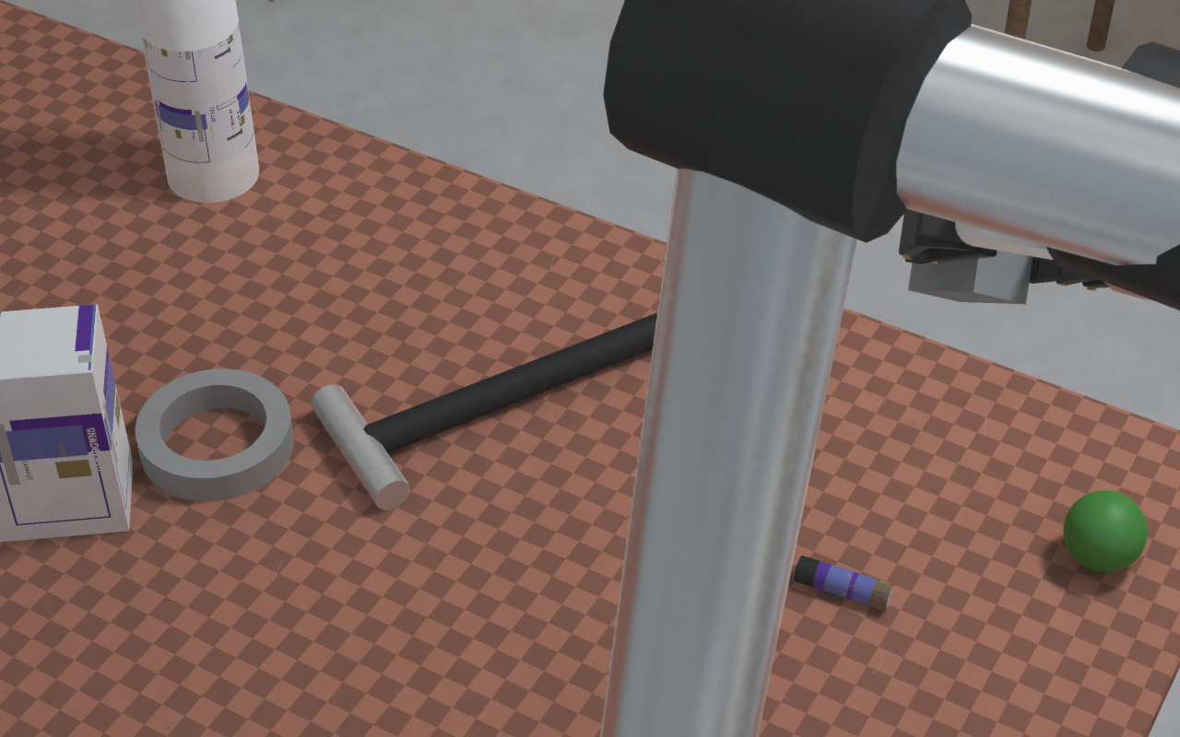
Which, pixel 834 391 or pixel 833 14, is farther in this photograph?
pixel 834 391

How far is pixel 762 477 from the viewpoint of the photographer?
813 mm

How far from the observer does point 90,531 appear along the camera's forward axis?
1.413 m

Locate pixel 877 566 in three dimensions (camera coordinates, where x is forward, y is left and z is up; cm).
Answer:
(139.6, -19.6, -13.5)

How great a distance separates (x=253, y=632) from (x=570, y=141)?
5.497 feet

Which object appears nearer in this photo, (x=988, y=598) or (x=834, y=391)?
(x=988, y=598)

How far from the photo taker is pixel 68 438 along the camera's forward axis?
135.0 cm

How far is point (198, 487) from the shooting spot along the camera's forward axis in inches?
56.26

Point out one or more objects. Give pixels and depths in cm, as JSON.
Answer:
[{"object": "ball", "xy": [1105, 531], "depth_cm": 135.5}]

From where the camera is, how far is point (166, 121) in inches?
64.17

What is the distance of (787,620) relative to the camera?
136.2 cm

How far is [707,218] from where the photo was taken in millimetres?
753

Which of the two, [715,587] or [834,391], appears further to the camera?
[834,391]

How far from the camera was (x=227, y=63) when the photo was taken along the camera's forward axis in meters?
1.599

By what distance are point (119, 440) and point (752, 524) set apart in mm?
698

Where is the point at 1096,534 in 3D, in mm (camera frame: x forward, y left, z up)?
(1357, -336, -110)

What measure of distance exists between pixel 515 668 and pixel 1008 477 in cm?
38.5

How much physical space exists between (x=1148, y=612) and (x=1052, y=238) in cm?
67.4
